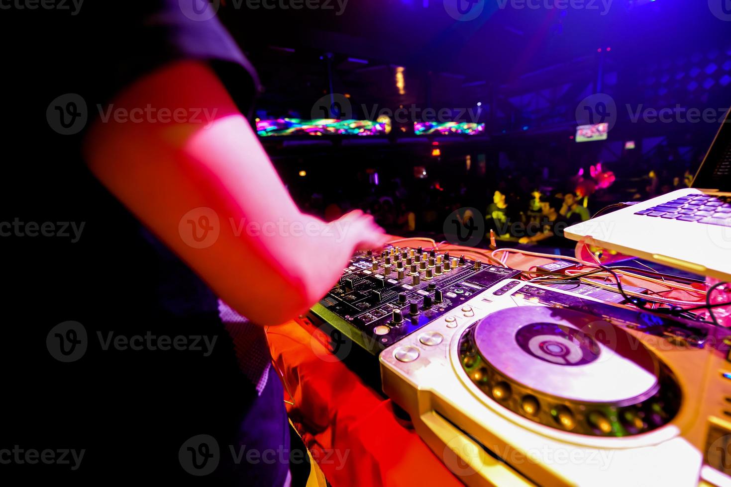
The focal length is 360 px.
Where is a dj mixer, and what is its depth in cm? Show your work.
Location: (399, 294)
Edges: (310, 320), (519, 271)
Apparent size = √((519 − 310)² + (320 − 271)²) = 215 px
Actual size ≈ 32.0 cm
Distance = focal length × actual size / apparent size = 360 × 32.0 / 215 = 53.6 cm
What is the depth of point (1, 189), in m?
0.234
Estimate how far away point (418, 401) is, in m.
0.345
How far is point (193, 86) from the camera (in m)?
0.220
